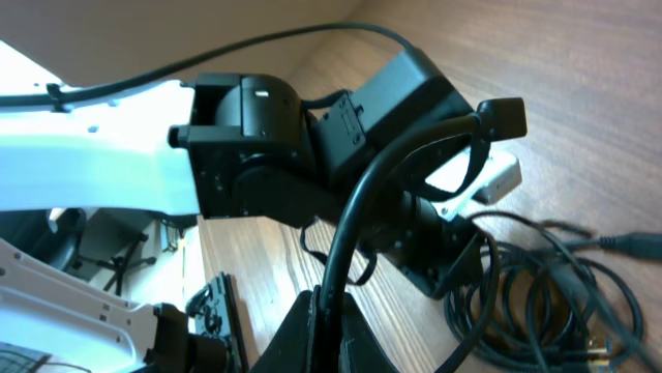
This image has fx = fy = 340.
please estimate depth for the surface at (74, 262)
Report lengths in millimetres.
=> 2166 millimetres
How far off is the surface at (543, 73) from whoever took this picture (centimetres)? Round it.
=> 42 centimetres
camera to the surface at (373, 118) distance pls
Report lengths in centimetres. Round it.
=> 19 centimetres
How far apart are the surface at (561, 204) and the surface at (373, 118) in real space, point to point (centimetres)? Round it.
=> 26 centimetres
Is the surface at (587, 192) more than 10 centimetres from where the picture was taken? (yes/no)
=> yes
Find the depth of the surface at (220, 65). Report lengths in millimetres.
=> 749 millimetres
